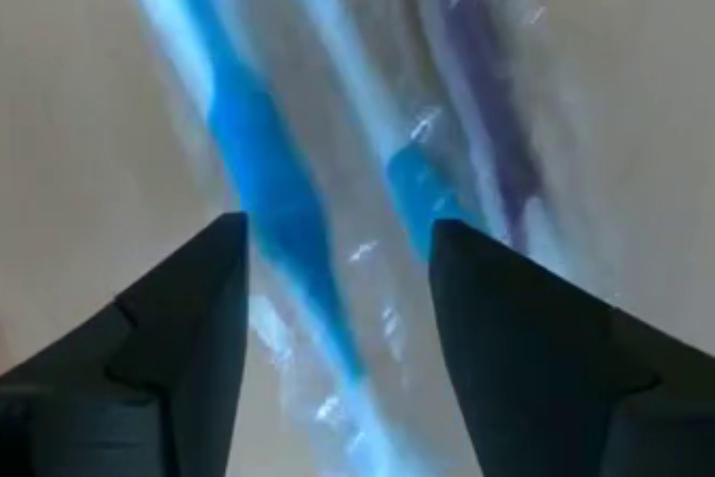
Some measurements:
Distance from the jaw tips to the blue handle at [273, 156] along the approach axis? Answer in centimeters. About 1.4 centimeters.
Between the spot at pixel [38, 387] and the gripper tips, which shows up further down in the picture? In the picture, the spot at pixel [38, 387] appears further down.
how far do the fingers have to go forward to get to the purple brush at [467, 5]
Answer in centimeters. 2.4 centimeters ahead.
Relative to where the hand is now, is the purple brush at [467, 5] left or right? For the purple brush at [467, 5], it's right.
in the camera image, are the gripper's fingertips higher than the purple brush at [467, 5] No.
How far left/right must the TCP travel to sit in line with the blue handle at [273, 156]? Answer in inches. Approximately 0.4 inches left.
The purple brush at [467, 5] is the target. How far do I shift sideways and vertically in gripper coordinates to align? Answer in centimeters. It's 2.3 centimeters right and 3.7 centimeters up.
